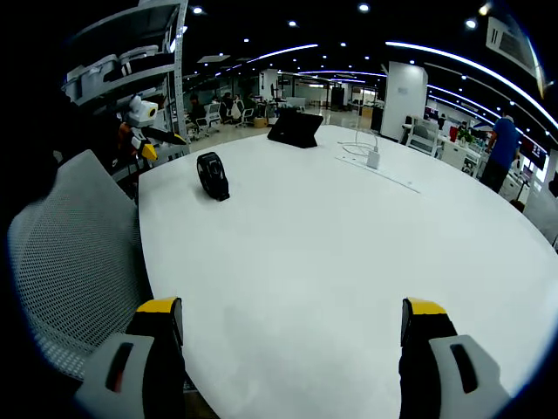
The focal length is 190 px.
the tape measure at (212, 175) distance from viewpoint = 35.2 cm
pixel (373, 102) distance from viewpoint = 446.5 cm
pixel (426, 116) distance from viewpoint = 362.4 cm
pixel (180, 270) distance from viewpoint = 22.3 cm
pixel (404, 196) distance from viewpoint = 39.1 cm
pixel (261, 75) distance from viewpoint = 507.2 cm
